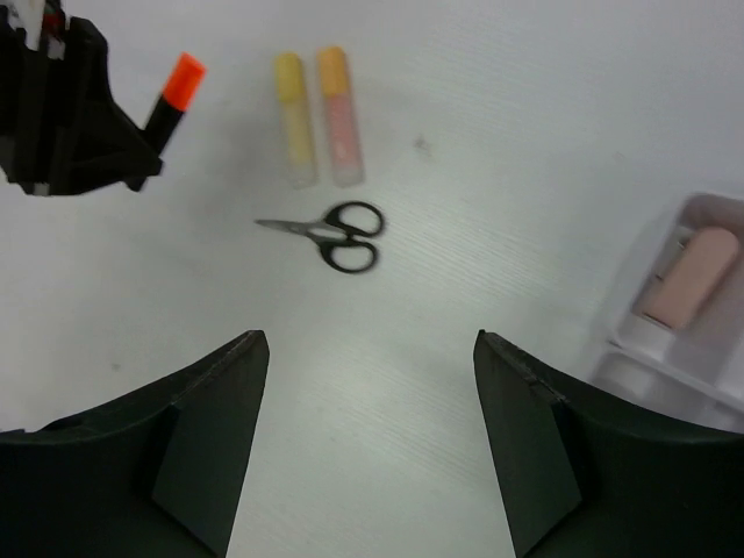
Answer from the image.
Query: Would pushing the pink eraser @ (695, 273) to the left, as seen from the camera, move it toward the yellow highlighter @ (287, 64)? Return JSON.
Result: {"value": "yes"}
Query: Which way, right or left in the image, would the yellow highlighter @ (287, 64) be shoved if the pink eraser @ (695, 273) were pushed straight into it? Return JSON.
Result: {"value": "left"}
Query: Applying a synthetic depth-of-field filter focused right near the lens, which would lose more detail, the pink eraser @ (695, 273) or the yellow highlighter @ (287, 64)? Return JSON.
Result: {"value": "the yellow highlighter"}
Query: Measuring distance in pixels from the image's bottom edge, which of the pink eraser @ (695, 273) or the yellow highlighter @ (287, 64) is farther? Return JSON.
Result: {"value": "the yellow highlighter"}
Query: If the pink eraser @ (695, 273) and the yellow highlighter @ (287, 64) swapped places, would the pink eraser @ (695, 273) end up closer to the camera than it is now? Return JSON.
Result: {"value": "no"}
